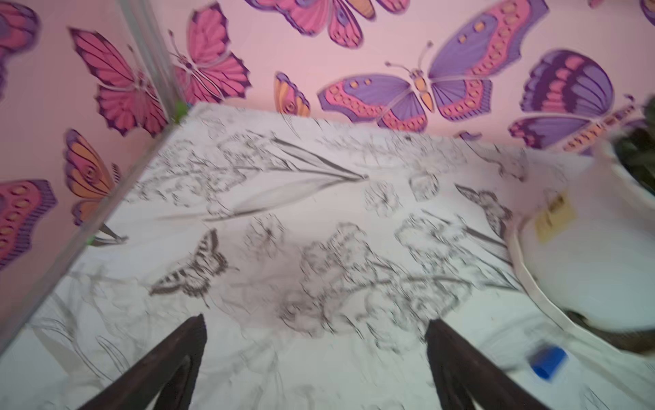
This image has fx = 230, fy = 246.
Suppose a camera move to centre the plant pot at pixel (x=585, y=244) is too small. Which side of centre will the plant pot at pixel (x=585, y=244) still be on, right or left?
right
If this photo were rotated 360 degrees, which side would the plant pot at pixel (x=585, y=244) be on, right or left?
right
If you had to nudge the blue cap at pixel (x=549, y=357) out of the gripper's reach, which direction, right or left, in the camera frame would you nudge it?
right
